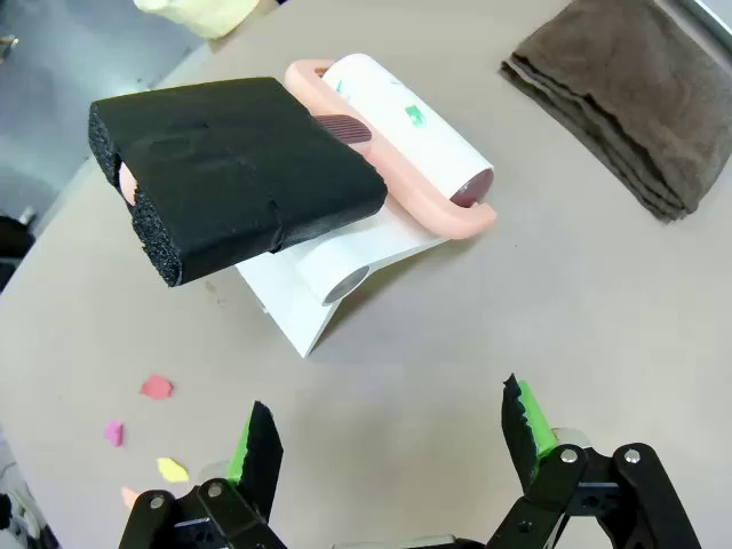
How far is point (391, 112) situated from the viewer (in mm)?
185

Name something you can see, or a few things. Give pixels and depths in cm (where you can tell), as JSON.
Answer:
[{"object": "white stand", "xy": [303, 304]}, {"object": "lint roller", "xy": [400, 120], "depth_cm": 18.4}]

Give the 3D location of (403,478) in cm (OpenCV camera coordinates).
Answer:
(1.7, 10.9, 23.0)

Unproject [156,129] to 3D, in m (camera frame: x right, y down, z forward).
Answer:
(-0.072, -0.055, 0.116)

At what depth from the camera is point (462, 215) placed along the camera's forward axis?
17.7 cm

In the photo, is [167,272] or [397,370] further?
[397,370]

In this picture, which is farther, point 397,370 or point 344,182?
point 397,370

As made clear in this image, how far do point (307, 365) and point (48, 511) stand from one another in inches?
12.55

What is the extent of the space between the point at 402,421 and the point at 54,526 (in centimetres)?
35.8

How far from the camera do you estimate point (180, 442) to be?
9.90 inches

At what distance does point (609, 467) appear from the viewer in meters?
0.088

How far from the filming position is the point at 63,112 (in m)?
1.051

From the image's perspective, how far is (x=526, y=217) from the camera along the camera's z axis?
23.5 centimetres

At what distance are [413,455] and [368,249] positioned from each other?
0.134m

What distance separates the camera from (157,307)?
264 mm

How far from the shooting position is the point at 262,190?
0.401ft

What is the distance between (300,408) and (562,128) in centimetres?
24.6
